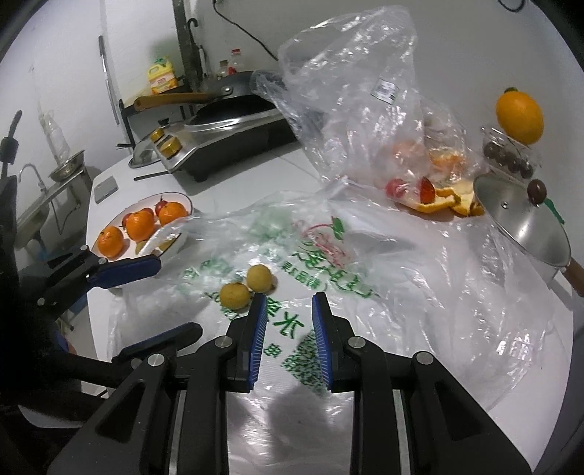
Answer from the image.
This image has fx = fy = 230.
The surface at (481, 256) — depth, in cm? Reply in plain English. Along the camera's viewing axis, the surface at (481, 256) is 10.4 cm out.
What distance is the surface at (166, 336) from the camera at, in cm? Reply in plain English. The surface at (166, 336) sits 10.5 cm from the camera.
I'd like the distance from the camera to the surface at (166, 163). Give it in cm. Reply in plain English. Relative to the camera, the surface at (166, 163) sits at a depth of 33.2 cm.
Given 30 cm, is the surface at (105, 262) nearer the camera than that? Yes.
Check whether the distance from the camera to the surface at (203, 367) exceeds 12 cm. No.
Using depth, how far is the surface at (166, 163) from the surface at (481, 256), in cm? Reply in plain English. The distance of the surface at (166, 163) from the surface at (481, 256) is about 42.6 cm.
